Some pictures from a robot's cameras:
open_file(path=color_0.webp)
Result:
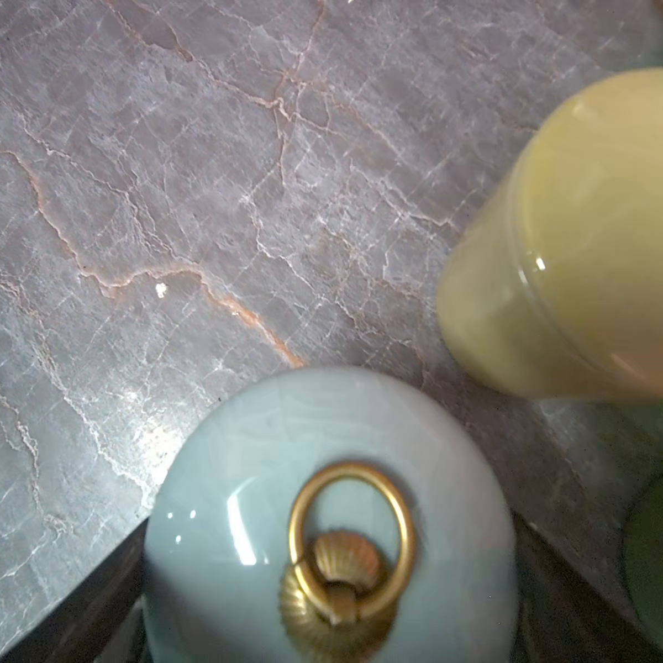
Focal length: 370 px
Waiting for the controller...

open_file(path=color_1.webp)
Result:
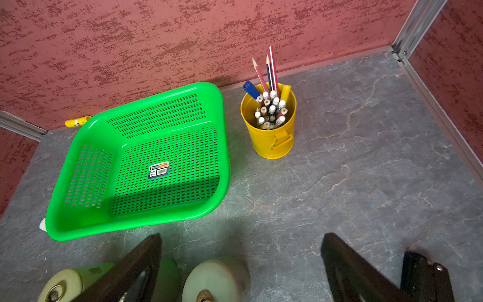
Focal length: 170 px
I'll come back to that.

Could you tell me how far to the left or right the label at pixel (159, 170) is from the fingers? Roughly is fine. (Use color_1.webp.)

Left 20 centimetres.

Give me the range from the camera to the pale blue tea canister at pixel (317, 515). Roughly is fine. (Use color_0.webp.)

6 centimetres.

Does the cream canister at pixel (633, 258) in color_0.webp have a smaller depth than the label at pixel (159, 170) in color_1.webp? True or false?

True.

